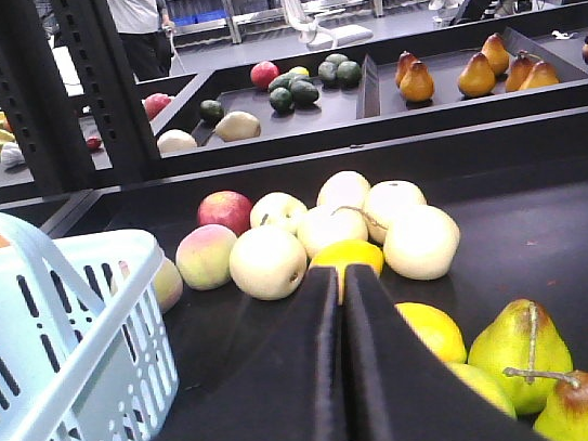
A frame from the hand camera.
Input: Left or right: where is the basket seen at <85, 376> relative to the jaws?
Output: left
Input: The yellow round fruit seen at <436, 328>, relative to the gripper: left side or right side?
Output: right
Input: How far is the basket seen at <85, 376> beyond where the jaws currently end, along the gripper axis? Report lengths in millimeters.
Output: approximately 165 millimeters
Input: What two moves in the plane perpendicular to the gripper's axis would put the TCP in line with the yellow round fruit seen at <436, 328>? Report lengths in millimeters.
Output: right: 84 millimeters / down: 206 millimeters
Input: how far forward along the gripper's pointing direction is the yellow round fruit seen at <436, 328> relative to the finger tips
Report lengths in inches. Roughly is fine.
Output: approximately 10 inches
